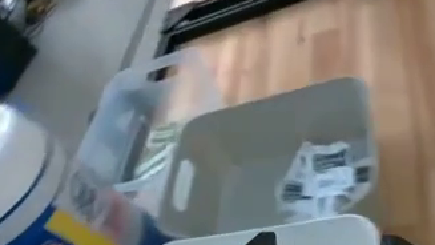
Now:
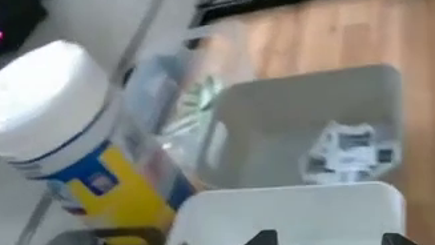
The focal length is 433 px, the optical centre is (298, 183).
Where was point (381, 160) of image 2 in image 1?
[359, 180]
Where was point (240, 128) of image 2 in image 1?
[208, 162]
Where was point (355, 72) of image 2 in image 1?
[320, 89]
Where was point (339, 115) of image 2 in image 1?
[312, 134]
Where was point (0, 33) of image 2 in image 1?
out of view
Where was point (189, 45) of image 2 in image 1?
[155, 77]
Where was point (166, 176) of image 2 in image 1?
[131, 228]
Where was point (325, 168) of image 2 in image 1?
[302, 195]
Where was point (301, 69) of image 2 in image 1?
[270, 88]
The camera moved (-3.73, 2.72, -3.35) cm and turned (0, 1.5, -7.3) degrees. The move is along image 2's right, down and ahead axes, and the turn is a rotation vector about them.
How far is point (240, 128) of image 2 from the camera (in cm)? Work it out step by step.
Match in image 1: (208, 162)
Lens distortion: small
Without the rotation = (208, 162) rotated by (0, -1.5, 7.3) degrees = (200, 150)
Disparity in x = 200 - 240 = -40 px
Pixels from centre = 200 - 298 = -98 px
Depth = (focal length * move right - pixels from centre * move ahead) / disparity = (433 * (-3.73) - (-98) * (-3.35)) / (-40) = (-1615.09 - 328.3) / (-40) = -1943.39 / (-40) = 48.6 cm
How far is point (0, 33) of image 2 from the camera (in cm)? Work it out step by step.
Match in image 1: out of view, so can't triangulate
Depth by eye: about 295.6 cm
